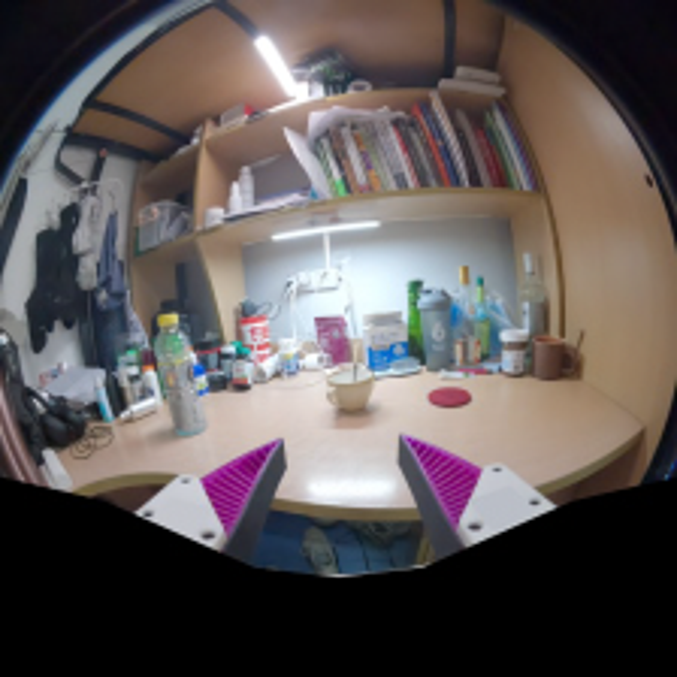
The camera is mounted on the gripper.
The distance from the camera to the light wooden desk at [333, 448] is 38.3 cm.
In camera coordinates, the spot at pixel [276, 267] has a depth of 104.2 cm.
The image puts the red coaster at [448, 397] at a depth of 51.0 cm.
The front-to-back separation from the small white cup at [352, 388] back to the spot at pixel [321, 137] is 11.9 cm.
By my estimate, the green cap at [131, 355] is 63.1 cm from the camera.
In this image, the depth of the spot at pixel [276, 273] is roughly 104.5 cm.
From the lens, the spot at pixel [442, 497] is about 8.1 cm away.
